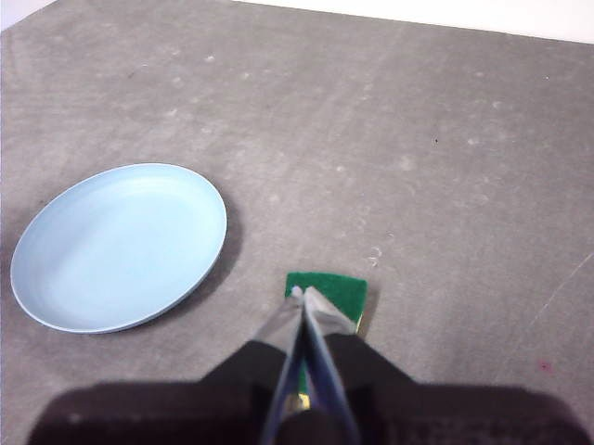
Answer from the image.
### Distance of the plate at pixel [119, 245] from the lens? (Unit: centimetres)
42.3 cm

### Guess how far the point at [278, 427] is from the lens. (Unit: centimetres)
8.7 cm

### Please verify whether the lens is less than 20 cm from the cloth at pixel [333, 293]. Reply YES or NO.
NO

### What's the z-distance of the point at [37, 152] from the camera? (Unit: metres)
0.538 m

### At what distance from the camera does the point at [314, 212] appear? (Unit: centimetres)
44.0 cm

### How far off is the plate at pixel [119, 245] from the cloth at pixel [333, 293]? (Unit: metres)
0.230 m

